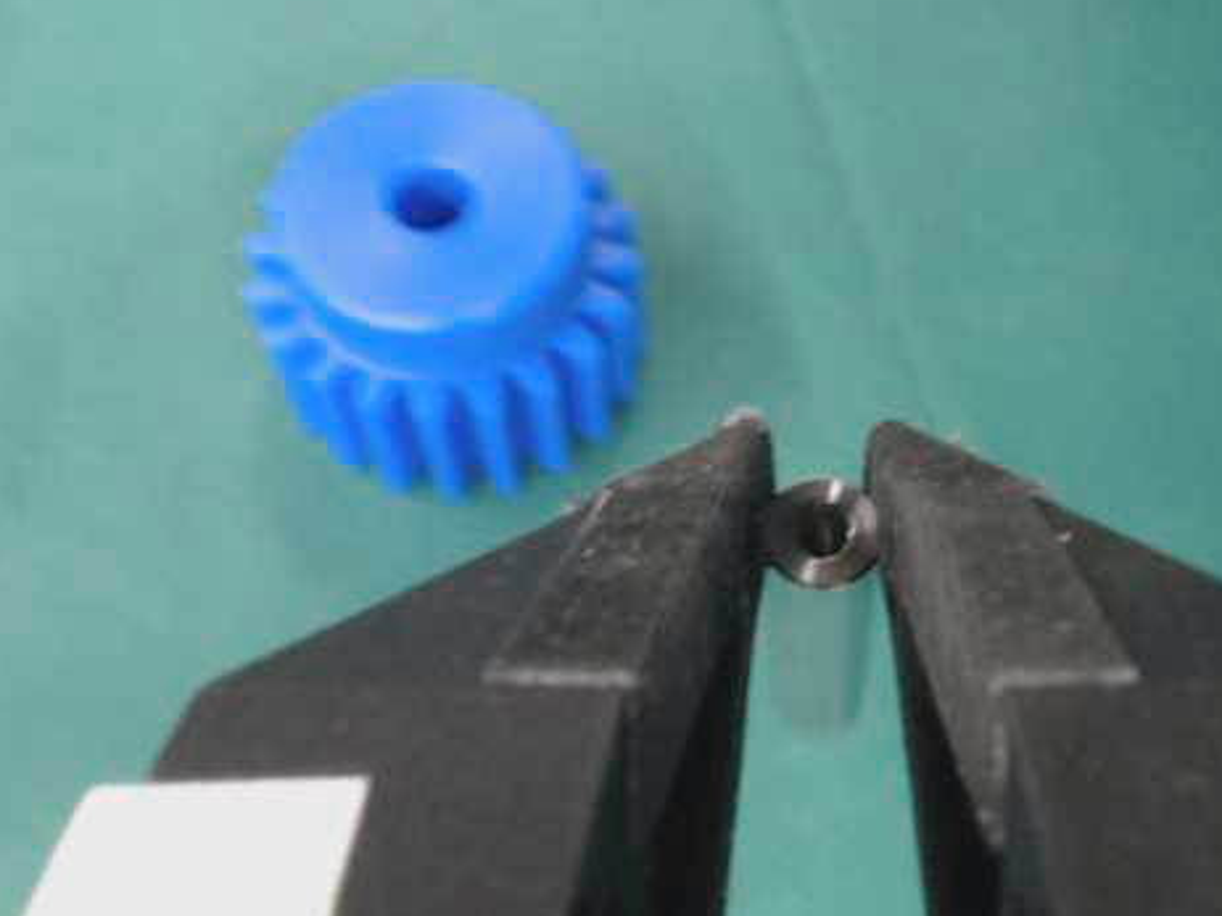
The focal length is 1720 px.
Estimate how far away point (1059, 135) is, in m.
0.350
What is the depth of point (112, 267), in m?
0.317
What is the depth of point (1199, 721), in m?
0.083
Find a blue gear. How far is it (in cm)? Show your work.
Location: (444, 289)
Edge pixels: (444, 83), (444, 492)
Size in pixels = 492 - 83 = 409 px
Actual size ≈ 6.9 cm
Distance = focal length · actual size / size in pixels = 1720 · 6.9 / 409 = 29.0 cm
